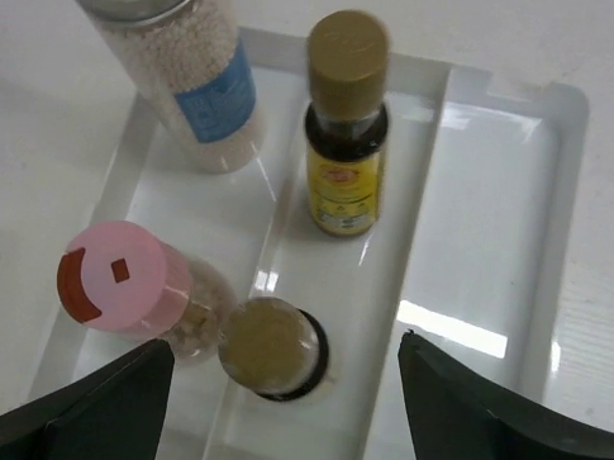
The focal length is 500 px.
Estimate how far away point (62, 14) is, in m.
0.36
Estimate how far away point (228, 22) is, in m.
0.22
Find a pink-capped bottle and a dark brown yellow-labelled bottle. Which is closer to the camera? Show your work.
Pink-capped bottle: at (125, 284), depth ≈ 20.0 cm
Dark brown yellow-labelled bottle: at (347, 43), depth ≈ 16.4 cm
Depths: 16.4 < 20.0
Closer: dark brown yellow-labelled bottle
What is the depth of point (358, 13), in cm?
16.5
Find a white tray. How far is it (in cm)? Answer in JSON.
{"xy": [460, 261], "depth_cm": 30.0}
